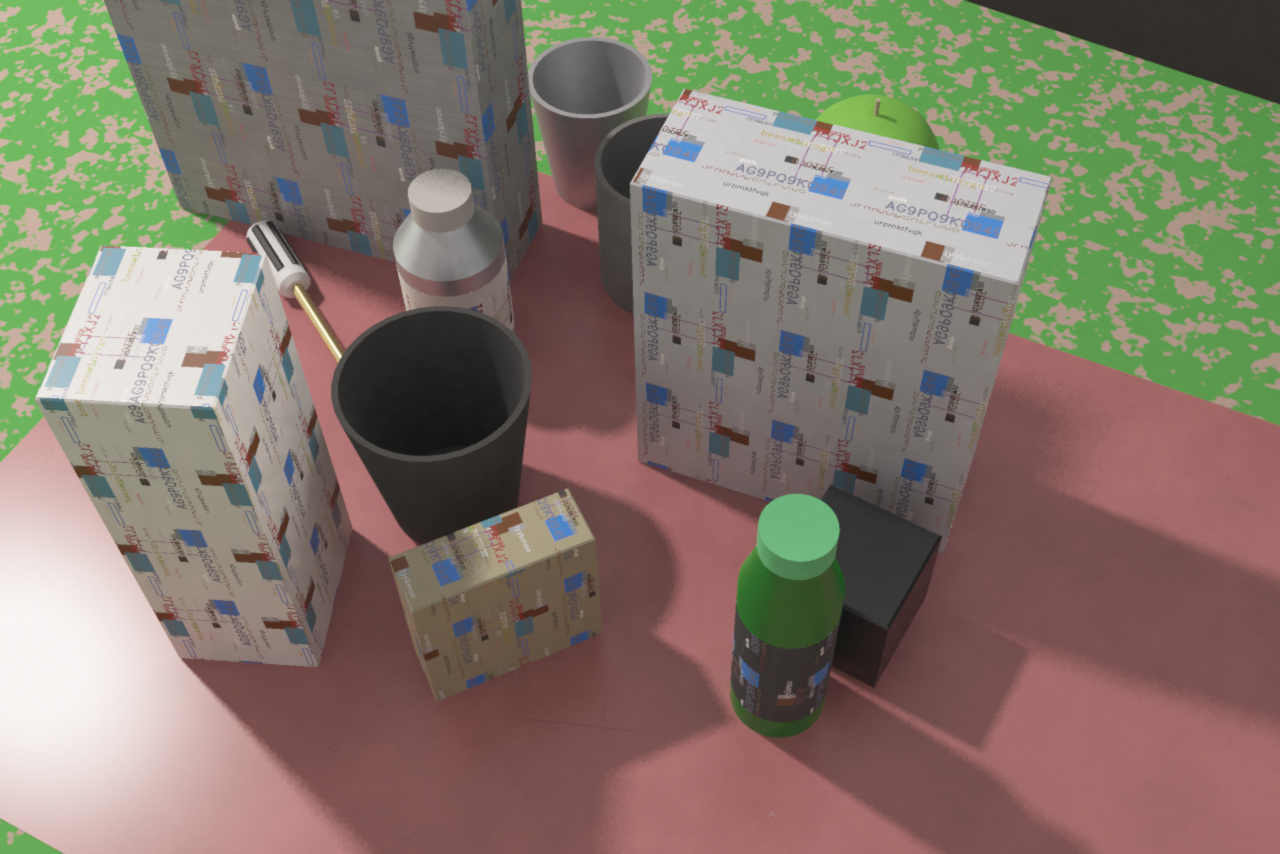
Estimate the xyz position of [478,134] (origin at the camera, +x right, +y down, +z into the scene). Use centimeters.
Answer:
(-7.9, -14.3, 70.4)

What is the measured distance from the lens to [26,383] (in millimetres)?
758

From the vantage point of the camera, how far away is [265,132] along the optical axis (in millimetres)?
758

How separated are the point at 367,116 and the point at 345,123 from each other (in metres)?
0.016

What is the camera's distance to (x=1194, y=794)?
0.610 meters

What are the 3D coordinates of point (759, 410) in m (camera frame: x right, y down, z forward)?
(0.054, -0.007, 0.651)

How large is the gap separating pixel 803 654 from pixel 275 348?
0.240 meters

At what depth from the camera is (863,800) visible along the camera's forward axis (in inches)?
24.03

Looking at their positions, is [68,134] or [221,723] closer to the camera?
[221,723]

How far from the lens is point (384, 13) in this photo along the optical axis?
66.4cm

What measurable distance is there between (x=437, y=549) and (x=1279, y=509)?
1.331 ft

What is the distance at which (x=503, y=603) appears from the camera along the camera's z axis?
0.604 meters

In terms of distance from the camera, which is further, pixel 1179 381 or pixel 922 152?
pixel 1179 381

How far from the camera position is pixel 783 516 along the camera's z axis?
0.537 meters

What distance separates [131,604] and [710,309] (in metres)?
0.306

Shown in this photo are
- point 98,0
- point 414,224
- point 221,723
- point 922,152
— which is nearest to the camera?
point 922,152

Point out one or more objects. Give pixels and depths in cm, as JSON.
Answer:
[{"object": "screwdriver", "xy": [291, 277], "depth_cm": 77.7}]

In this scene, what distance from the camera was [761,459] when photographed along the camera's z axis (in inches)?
26.74
